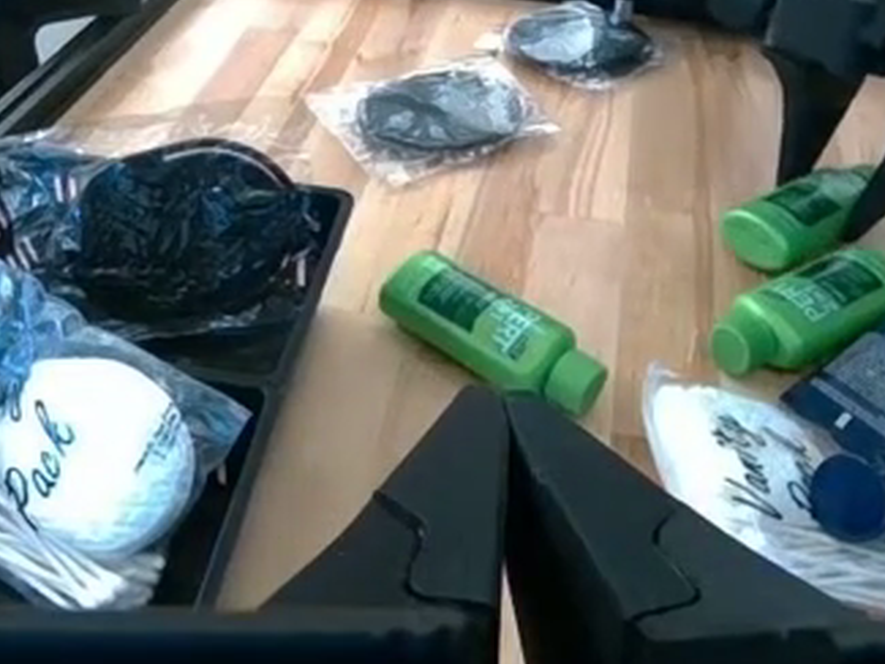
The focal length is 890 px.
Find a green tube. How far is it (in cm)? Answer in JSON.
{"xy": [507, 341], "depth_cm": 35.9}
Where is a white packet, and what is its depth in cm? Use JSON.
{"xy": [739, 455], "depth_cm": 30.4}
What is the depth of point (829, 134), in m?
0.447
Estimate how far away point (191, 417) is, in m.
0.271
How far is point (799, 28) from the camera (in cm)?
36.5
